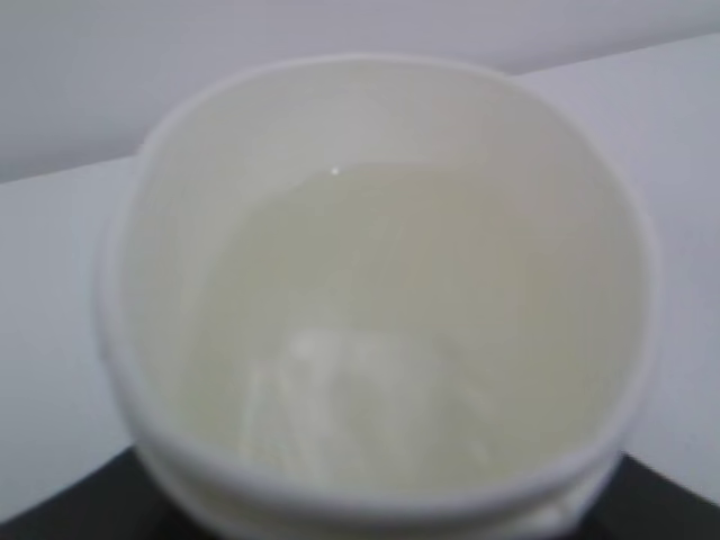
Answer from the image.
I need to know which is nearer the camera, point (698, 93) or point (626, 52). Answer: point (698, 93)
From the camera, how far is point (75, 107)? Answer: 28.4 cm
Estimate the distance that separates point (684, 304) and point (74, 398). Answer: 18.5 cm
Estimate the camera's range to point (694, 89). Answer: 32.2 cm
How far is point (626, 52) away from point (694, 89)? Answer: 7.4 cm
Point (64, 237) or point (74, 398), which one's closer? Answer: point (74, 398)
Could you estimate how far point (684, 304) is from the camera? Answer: 17.9 cm
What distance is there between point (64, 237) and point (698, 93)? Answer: 33.2 cm
